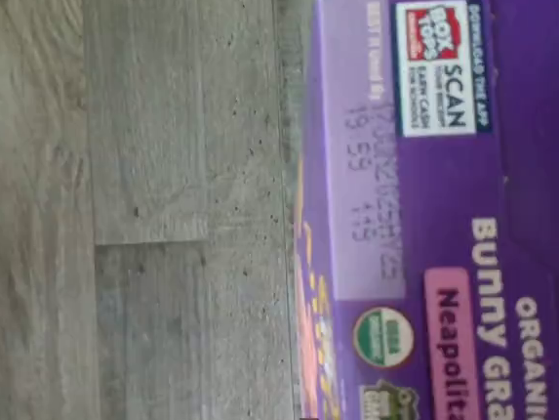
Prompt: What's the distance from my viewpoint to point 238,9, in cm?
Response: approximately 44.1 centimetres

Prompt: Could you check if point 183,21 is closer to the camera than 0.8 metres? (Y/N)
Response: Y

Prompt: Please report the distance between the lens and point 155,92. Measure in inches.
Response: approximately 17.3 inches

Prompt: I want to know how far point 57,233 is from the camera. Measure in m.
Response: approximately 0.438 metres

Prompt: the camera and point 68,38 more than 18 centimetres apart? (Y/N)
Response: Y

